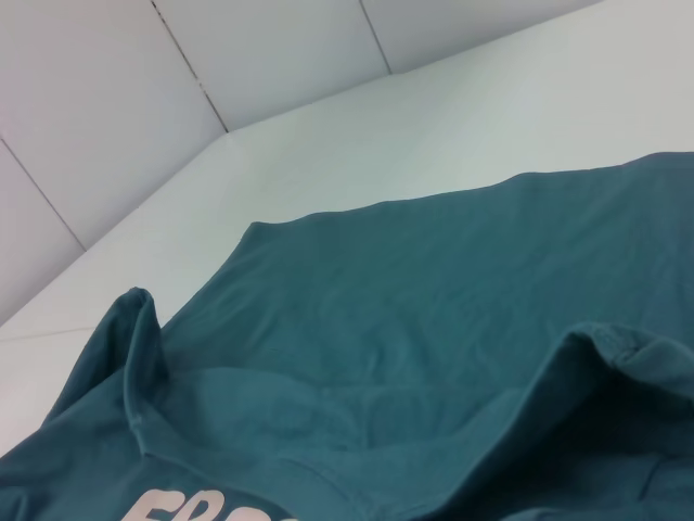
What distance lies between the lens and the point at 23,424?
1.973ft

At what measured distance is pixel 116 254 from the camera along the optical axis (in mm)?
935

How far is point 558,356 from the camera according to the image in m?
0.313

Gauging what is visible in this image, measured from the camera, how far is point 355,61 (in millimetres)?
1092

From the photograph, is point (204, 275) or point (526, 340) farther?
point (204, 275)

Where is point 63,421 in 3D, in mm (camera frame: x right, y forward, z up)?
(-222, 509, -121)

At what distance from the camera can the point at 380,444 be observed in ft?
1.175

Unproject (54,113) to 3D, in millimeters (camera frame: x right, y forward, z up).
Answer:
(-470, 1047, 237)

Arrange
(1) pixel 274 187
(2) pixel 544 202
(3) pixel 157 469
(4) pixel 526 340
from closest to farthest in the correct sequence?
(4) pixel 526 340 < (3) pixel 157 469 < (2) pixel 544 202 < (1) pixel 274 187

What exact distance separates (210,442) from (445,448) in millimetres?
175

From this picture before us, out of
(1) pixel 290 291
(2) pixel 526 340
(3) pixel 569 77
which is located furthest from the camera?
(3) pixel 569 77

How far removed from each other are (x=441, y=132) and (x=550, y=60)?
6.49 inches

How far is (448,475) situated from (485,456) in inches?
0.96

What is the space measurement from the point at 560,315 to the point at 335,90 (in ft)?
2.779

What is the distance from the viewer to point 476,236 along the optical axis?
19.95 inches

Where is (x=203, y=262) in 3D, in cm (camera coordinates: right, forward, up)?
(-16.9, 74.3, 0.2)

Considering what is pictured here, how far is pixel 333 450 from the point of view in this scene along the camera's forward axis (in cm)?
37.1

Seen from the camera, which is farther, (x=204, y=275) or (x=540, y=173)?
(x=204, y=275)

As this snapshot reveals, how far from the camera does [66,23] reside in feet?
3.536

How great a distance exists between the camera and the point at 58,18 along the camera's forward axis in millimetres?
1066

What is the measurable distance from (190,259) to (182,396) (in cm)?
29.2

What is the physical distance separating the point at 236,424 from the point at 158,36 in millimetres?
982
